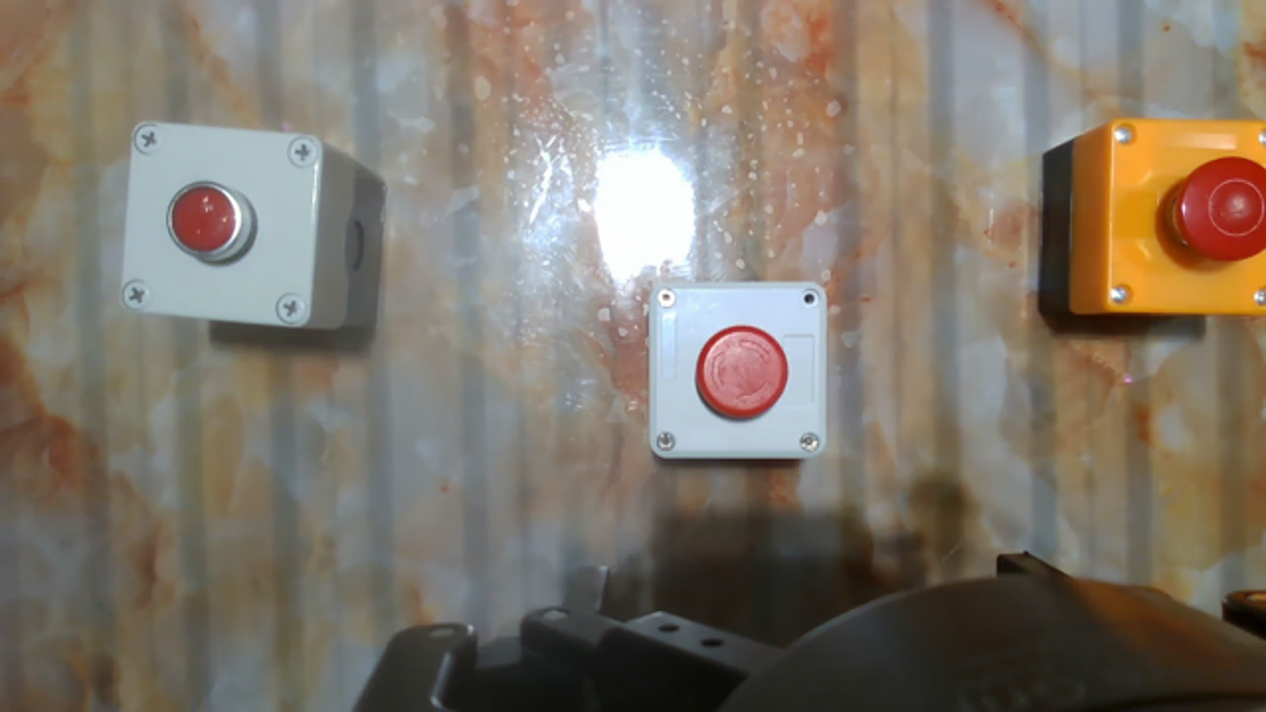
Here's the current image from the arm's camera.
How wide is the white box near <780, 307> where the fingers would close on it? -> Somewhere near 71 millimeters.
